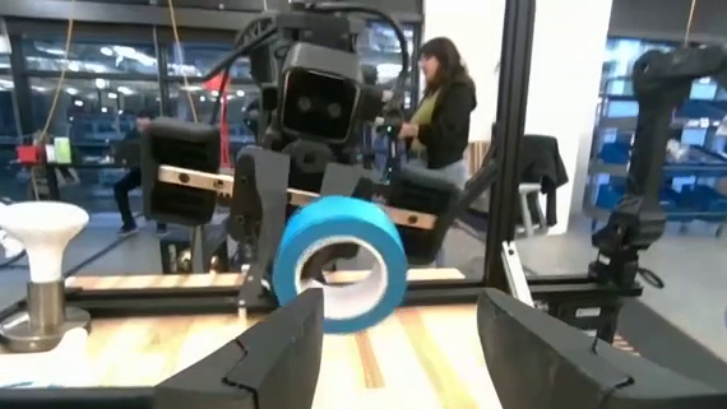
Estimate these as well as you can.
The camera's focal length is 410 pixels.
**Can you estimate how wide the tape roll actually is?**
58 mm

